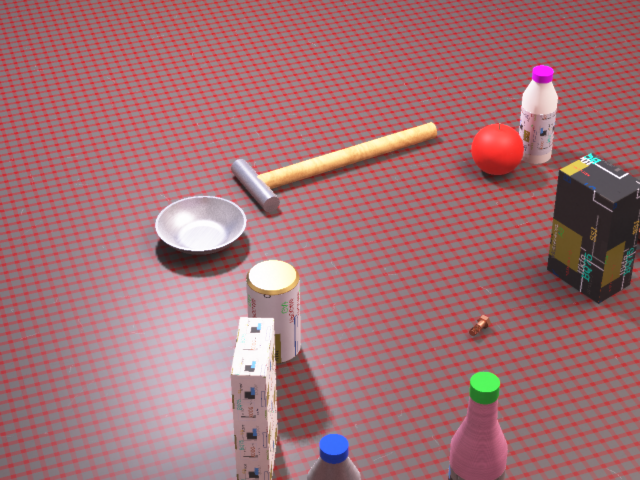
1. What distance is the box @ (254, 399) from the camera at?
The depth of the box @ (254, 399) is 1.51 m.
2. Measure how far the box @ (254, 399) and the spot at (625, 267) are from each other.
The 3D distance between the box @ (254, 399) and the spot at (625, 267) comes to 0.61 m.
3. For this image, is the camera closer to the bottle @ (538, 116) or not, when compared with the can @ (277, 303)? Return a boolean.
False
